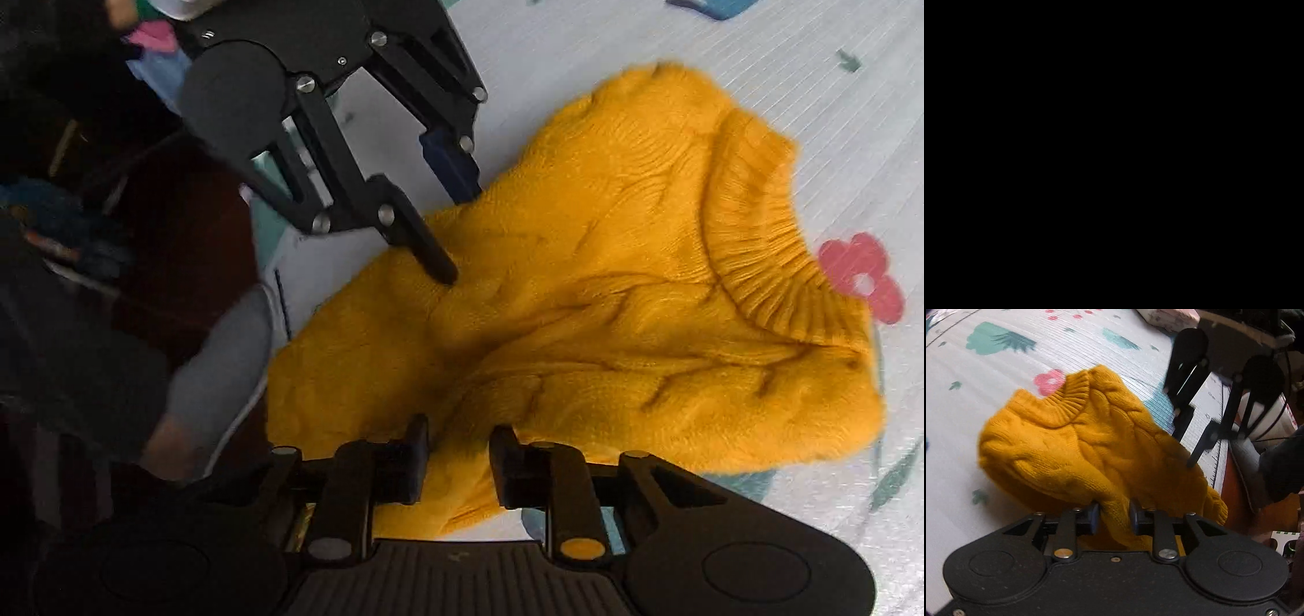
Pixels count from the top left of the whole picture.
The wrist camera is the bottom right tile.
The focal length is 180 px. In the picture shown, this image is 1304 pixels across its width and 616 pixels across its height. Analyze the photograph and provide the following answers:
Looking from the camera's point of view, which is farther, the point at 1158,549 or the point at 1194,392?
the point at 1194,392

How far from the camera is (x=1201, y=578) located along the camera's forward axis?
0.042 meters

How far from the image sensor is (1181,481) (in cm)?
16.4

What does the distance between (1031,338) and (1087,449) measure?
11.84 inches

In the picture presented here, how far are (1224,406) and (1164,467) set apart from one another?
0.416 meters

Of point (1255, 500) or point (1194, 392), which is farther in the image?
point (1255, 500)

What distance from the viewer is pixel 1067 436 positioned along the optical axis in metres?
0.174

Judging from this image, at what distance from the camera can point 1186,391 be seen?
14.5cm

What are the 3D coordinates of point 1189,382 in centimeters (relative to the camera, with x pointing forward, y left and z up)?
(14.2, -6.8, 7.2)

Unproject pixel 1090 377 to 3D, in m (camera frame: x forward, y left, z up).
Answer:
(0.188, 0.029, 0.097)

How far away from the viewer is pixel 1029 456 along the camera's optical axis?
0.119 metres

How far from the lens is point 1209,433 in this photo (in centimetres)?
13.4

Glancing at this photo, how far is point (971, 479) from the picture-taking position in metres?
0.171

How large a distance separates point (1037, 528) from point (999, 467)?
2.86 inches

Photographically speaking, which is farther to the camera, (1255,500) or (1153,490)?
(1255,500)

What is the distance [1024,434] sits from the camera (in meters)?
0.130

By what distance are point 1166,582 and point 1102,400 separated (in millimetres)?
174
